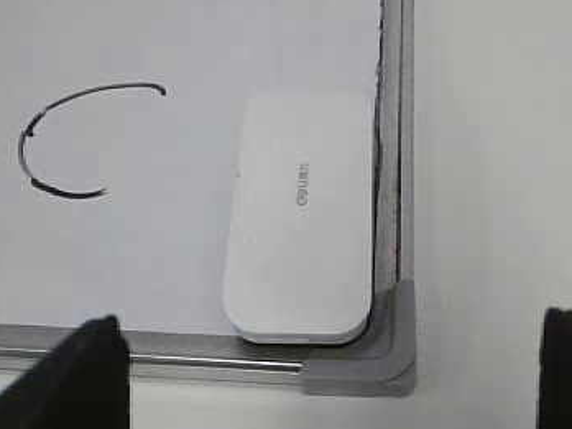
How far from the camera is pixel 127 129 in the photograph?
417mm

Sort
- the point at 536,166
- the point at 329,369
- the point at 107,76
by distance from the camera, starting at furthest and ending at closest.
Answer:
the point at 107,76 → the point at 536,166 → the point at 329,369

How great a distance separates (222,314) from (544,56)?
0.229 m

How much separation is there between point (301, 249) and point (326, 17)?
0.164m

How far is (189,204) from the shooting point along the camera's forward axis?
0.389 m

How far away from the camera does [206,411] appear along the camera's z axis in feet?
1.114

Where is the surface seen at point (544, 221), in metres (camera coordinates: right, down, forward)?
(0.123, 0.003, 0.378)

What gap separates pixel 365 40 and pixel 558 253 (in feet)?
0.517

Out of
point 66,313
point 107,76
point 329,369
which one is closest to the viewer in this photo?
point 329,369

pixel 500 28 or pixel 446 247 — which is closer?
pixel 446 247

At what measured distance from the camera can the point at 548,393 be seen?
0.372 feet

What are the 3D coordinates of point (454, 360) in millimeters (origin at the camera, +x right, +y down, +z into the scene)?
(72, 63, 344)

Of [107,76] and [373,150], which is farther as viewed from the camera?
[107,76]

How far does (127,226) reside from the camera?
385 millimetres

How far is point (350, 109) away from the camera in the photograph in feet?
1.290

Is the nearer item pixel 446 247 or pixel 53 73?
pixel 446 247

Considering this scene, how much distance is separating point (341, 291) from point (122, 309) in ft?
0.324

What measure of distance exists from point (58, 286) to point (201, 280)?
6.3 centimetres

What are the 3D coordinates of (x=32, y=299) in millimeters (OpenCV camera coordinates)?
(-111, 38, 366)

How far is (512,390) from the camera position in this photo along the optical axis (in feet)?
1.099

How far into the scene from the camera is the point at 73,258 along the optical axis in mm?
377

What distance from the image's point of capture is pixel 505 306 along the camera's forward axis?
35.6 centimetres

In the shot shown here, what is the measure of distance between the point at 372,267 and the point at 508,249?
7.4 cm
